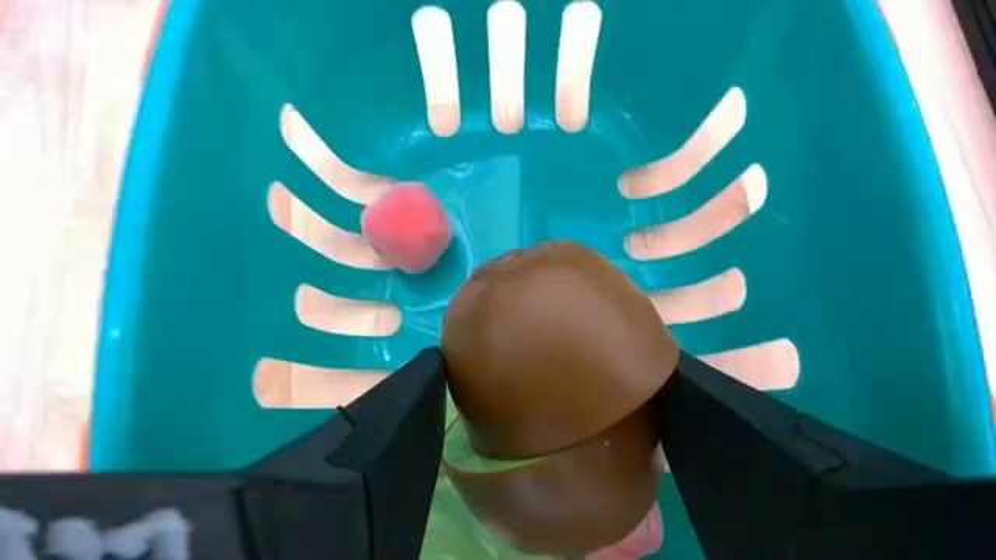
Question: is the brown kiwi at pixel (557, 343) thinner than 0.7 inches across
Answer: no

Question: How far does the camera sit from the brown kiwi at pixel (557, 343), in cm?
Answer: 9

